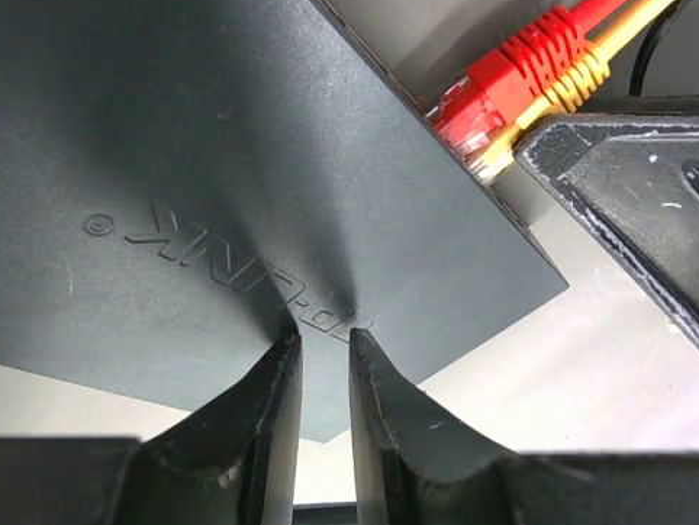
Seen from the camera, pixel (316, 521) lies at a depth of 35.3 centimeters.
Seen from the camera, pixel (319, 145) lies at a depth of 10.0 centimeters.
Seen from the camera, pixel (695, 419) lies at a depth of 44.6 centimeters.
